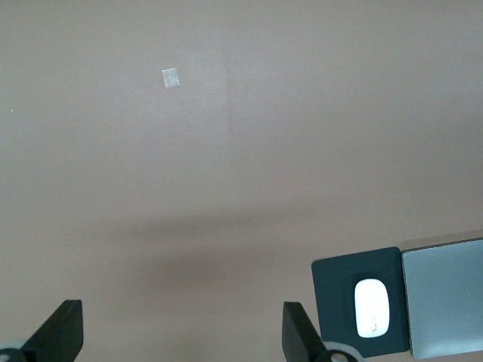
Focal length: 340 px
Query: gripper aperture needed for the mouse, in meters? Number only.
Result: 0.062
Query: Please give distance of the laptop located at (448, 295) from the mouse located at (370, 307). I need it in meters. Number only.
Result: 0.145
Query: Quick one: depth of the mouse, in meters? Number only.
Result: 0.612
